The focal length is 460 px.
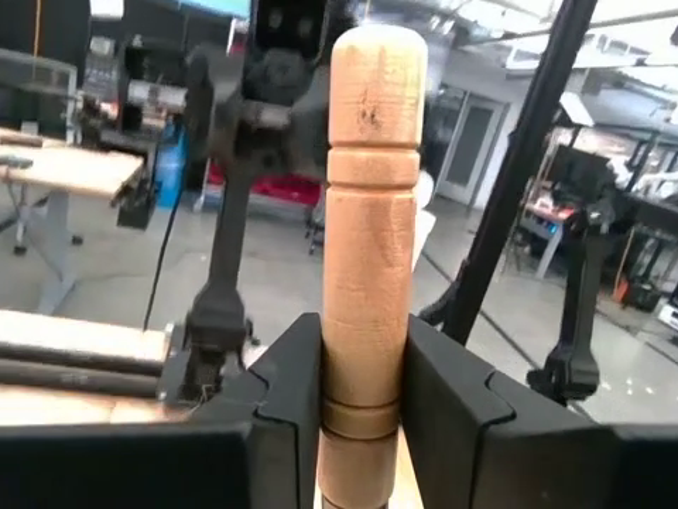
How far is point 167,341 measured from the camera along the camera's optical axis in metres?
0.782

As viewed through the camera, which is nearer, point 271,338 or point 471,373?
point 471,373

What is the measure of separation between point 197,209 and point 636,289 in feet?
16.043

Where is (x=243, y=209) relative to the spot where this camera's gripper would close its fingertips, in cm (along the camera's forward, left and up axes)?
(52.9, 14.0, 8.2)

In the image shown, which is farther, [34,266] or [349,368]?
[34,266]

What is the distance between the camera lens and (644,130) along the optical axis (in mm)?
5149

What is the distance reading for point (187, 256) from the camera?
3.467 m

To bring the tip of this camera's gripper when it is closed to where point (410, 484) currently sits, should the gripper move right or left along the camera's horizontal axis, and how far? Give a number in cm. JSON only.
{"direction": "right", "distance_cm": 9.4}

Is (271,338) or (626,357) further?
(626,357)

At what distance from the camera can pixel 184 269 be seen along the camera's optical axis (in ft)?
10.612

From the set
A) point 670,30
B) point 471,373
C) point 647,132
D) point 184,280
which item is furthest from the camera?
point 647,132

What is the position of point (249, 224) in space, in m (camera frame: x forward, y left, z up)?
(4.497, 0.894, 0.299)

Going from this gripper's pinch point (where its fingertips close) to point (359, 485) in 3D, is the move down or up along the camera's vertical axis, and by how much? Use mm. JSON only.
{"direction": "down", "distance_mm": 27}

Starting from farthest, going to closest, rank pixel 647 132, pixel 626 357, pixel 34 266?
pixel 647 132, pixel 626 357, pixel 34 266

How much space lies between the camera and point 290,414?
6.2cm

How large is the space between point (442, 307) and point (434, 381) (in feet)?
2.101

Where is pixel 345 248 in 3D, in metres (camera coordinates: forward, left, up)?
(0.083, -0.001, 0.001)

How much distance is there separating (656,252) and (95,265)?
5.590 metres

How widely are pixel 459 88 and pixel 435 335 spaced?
5.886 metres

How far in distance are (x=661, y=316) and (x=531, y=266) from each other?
1.371 m

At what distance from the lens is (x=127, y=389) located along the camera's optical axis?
0.639m

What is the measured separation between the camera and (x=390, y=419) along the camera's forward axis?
9.1 cm

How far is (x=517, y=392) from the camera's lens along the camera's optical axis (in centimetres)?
6.7

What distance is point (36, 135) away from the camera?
8.154 feet

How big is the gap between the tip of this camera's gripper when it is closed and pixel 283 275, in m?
3.488

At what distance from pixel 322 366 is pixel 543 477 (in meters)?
0.051

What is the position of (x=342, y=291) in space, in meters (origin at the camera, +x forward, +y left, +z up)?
(0.085, 0.000, -0.007)
